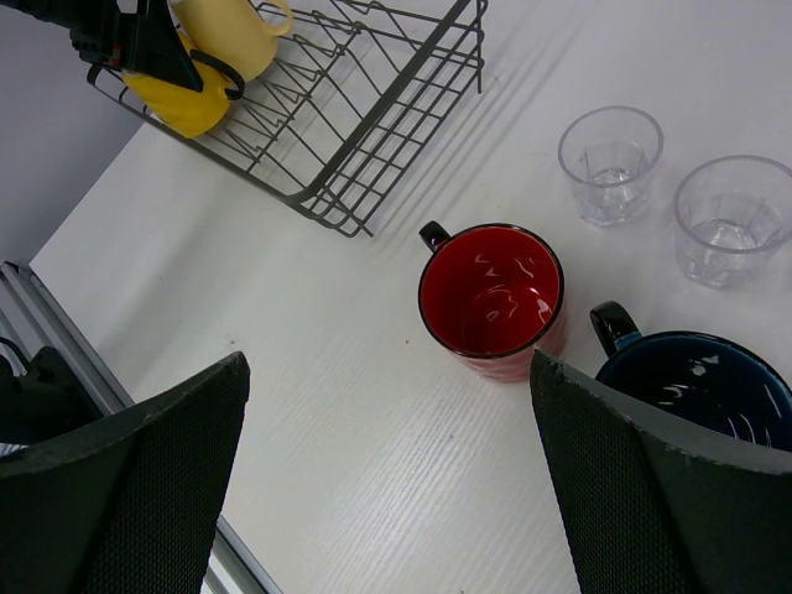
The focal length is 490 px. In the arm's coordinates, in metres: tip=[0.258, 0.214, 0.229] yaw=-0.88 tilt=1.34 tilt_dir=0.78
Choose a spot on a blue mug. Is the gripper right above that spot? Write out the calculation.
Blue mug: pixel (699, 378)
Where the gripper would land: (508, 456)
Offset right in the image ~ 0.115 m
Offset up in the image ~ 0.026 m
Image right, in the arm's axes = (cos(yaw), sin(yaw)) = (cos(-0.88), sin(-0.88)) = (0.637, -0.771)
Image up, in the arm's axes = (-sin(yaw), cos(yaw)) = (0.771, 0.637)
Move = offset right * image right + offset up * image up = 0.115 * (0.637, -0.771) + 0.026 * (0.771, 0.637) = (0.093, -0.072) m
Target = tip + move = (0.258, 0.214) + (0.093, -0.072) = (0.351, 0.142) m
Length of the move = sqrt(0.093**2 + (-0.072)**2) = 0.118 m
Lined up (within 0.02 m)? 0.118 >= 0.02, so no
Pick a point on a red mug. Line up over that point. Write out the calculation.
Red mug: pixel (490, 290)
Where the gripper would land: (508, 456)
Offset right in the image ~ 0.003 m
Offset up in the image ~ 0.117 m
Image right, in the arm's axes = (cos(yaw), sin(yaw)) = (cos(-0.88), sin(-0.88)) = (0.637, -0.771)
Image up, in the arm's axes = (-sin(yaw), cos(yaw)) = (0.771, 0.637)
Move = offset right * image right + offset up * image up = 0.003 * (0.637, -0.771) + 0.117 * (0.771, 0.637) = (0.092, 0.072) m
Target = tip + move = (0.258, 0.214) + (0.092, 0.072) = (0.350, 0.286) m
Length of the move = sqrt(0.092**2 + 0.072**2) = 0.117 m
Lined up before the move (within 0.02 m)? 0.117 >= 0.02, so no
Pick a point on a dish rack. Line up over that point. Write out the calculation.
Dish rack: pixel (366, 77)
Where the gripper would land: (508, 456)
Offset right in the image ~ -0.101 m
Offset up in the image ~ 0.390 m
Image right, in the arm's axes = (cos(yaw), sin(yaw)) = (cos(-0.88), sin(-0.88)) = (0.637, -0.771)
Image up, in the arm's axes = (-sin(yaw), cos(yaw)) = (0.771, 0.637)
Move = offset right * image right + offset up * image up = -0.101 * (0.637, -0.771) + 0.390 * (0.771, 0.637) = (0.236, 0.326) m
Target = tip + move = (0.258, 0.214) + (0.236, 0.326) = (0.494, 0.540) m
Length of the move = sqrt(0.236**2 + 0.326**2) = 0.402 m
Lined up before the move (within 0.02 m)? 0.402 >= 0.02, so no
